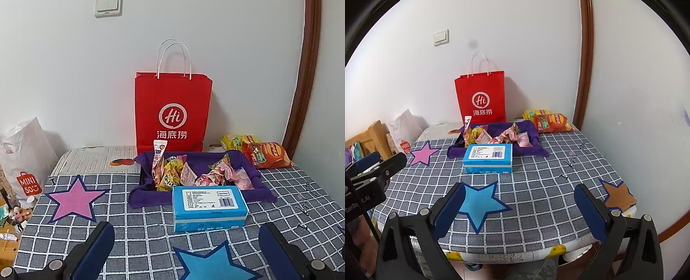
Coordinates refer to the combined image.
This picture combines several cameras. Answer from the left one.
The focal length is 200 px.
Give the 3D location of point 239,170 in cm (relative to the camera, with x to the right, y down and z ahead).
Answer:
(19.1, 8.6, 53.3)

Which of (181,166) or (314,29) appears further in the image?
(314,29)

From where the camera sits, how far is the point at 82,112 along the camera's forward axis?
65.8 centimetres

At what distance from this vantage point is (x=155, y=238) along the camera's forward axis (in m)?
0.358

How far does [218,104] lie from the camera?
2.421 feet

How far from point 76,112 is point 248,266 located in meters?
0.701

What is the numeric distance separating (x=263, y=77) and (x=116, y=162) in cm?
65.0

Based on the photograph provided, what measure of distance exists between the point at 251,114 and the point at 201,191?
50.1 cm

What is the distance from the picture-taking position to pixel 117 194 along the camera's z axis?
1.568ft

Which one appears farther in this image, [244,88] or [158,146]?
[244,88]

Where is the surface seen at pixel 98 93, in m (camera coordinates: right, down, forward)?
(-0.261, -0.170, 0.643)

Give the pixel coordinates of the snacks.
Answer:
[176,172]

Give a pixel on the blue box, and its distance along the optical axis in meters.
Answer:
(208,208), 0.368 meters

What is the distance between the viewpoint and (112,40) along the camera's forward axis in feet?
1.882

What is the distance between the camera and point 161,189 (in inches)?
18.39

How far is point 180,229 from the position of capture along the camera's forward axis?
0.372 m

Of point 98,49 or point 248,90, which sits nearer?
point 98,49

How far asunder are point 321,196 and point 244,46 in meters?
0.597

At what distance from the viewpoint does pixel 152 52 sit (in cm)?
61.6
